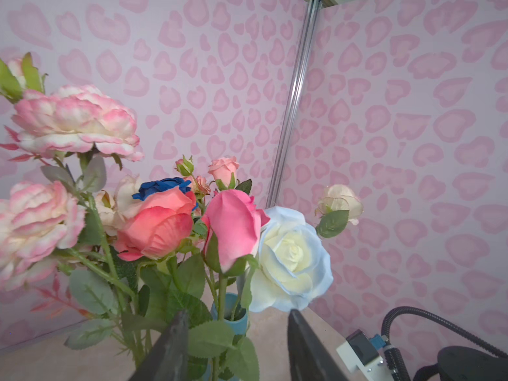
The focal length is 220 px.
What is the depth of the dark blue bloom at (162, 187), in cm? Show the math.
Real size ≈ 5.7 cm
Endpoints: (138, 192), (191, 182)
Size in the image = sqrt((191 - 138)^2 + (192 - 182)^2) = 54 px
Distance = focal length * real size / size in the image = 220 * 5.7 / 54 = 23.2 cm
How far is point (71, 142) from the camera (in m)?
0.141
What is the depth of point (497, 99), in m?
0.472
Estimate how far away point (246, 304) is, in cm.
18.4
